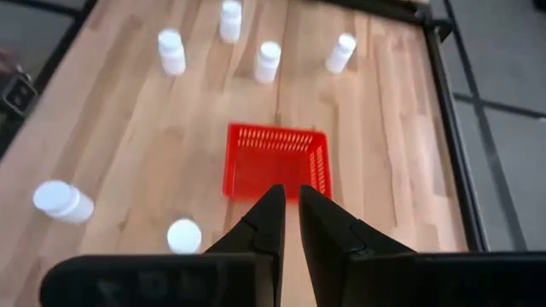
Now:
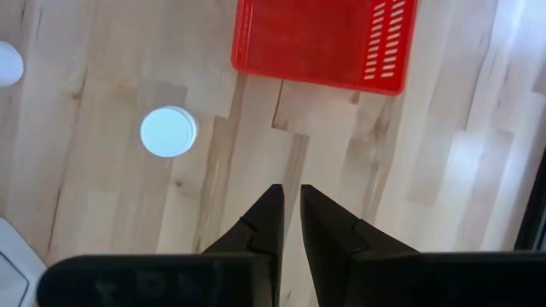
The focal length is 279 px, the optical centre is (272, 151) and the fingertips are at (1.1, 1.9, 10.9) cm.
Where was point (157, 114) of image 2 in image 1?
[178, 224]
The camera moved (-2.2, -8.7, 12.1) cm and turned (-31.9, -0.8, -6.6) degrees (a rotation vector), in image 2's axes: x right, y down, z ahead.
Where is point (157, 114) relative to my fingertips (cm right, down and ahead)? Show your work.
Same point in image 1: (178, 224)
Lens distortion: small
Corrected for the turn = (178, 224) rotated by (31.9, 0.8, 6.6) degrees = (182, 53)
Parallax in y = 53 - 114 = -61 px
Pixels from centre = 53 - 151 = -98 px
Depth = (focal length * move down - pixels from centre * move ahead) / parallax = (279 * (-8.7) - (-98) * 12.1) / (-61) = (-2427.3 - (-1185.8)) / (-61) = -1241.5 / (-61) = 20.4 cm
Right of the camera = (x - centre x) * depth / focal length = (157 - 272) * 20.4 / 279 = -8.4 cm
Down from the camera = (y - centre y) * depth / focal length = (114 - 151) * 20.4 / 279 = -2.7 cm
Offset = (right, down, depth) - fingertips = (-8.4, -2.7, 20.4) - (1.1, 1.9, 10.9) = (-9.5, -4.6, 9.5) cm
Between the fingers? no
